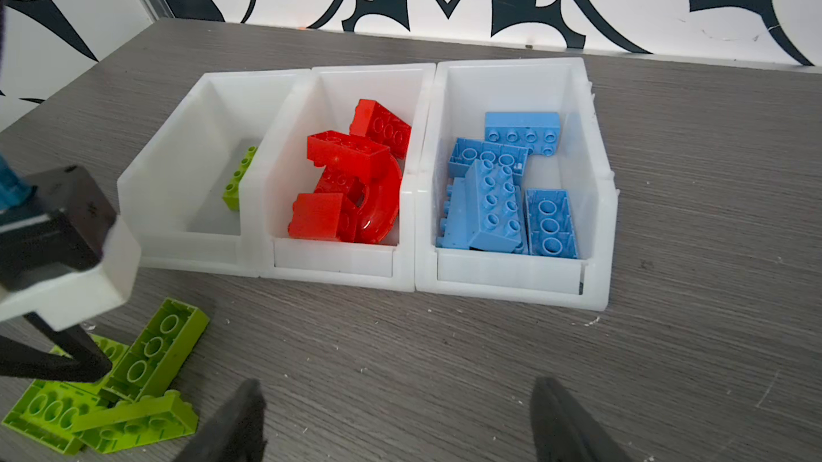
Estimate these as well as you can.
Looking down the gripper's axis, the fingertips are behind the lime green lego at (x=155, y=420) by 9.2 centimeters.
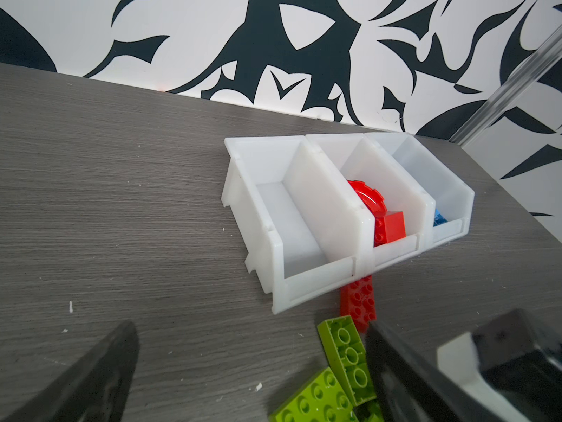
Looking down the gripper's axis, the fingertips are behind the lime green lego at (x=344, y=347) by 8.3 centimeters.
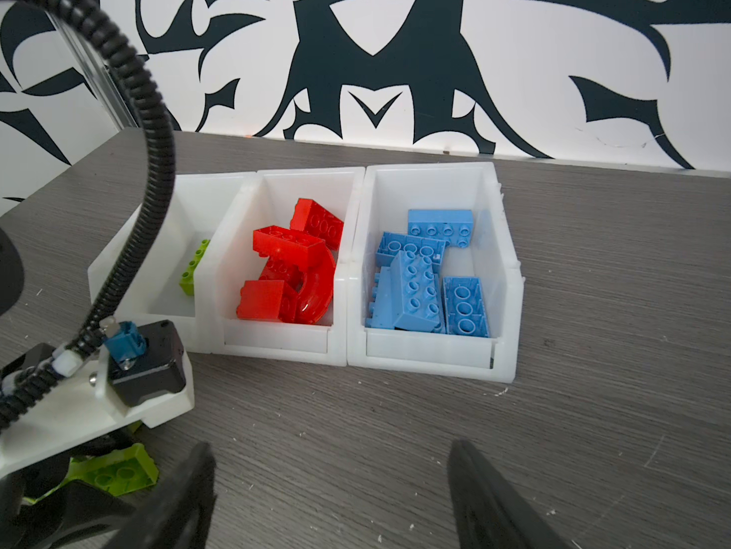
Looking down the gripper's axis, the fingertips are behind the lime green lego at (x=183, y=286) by 25.2 centimeters.
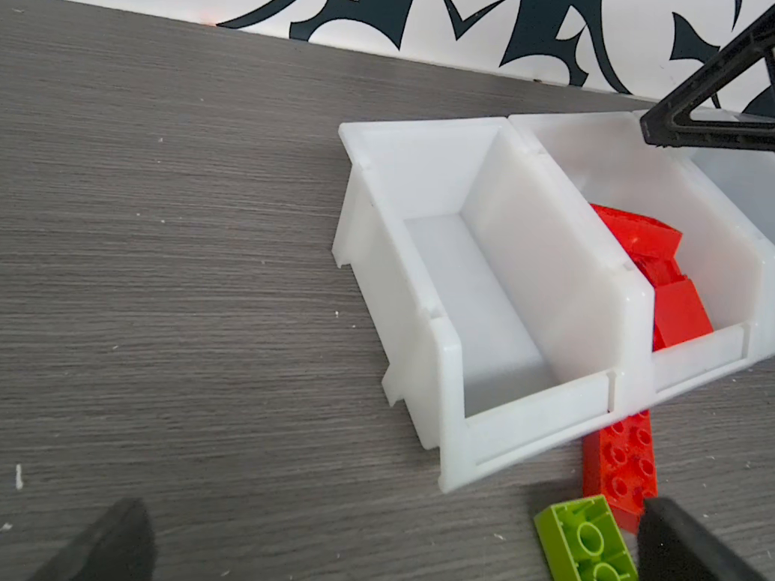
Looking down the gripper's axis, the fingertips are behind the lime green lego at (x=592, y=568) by 7.9 centimeters.
